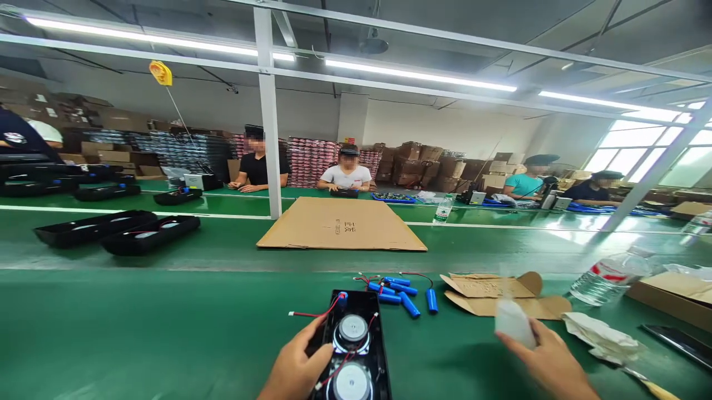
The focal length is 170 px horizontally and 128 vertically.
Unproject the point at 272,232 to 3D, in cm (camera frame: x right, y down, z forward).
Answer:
(-33.1, 16.7, 69.4)

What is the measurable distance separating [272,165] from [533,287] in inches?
40.63

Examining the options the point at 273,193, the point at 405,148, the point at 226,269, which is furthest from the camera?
the point at 405,148

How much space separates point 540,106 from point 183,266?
173.8 cm

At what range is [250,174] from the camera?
1678 mm

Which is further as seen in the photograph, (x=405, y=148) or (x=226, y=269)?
(x=405, y=148)

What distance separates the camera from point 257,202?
4.399 feet

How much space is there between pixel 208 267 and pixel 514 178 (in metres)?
2.771

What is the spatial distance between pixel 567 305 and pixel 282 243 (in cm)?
83.8

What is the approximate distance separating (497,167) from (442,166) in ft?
7.785

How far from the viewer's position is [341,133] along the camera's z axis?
19.212ft

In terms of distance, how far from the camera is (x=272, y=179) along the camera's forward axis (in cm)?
76.7

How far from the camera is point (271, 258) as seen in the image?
562 millimetres

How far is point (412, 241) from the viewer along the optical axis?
0.730m

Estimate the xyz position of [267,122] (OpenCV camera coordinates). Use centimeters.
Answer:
(-34.2, -40.2, 67.3)

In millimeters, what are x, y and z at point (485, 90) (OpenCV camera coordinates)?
(710, -802, 956)

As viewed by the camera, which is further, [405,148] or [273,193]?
[405,148]

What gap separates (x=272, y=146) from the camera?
711 millimetres

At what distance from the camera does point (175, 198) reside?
41.33 inches

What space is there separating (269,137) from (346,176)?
0.886 meters

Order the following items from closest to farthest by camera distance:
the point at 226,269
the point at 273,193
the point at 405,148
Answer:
the point at 226,269, the point at 273,193, the point at 405,148

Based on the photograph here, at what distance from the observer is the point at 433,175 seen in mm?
5409
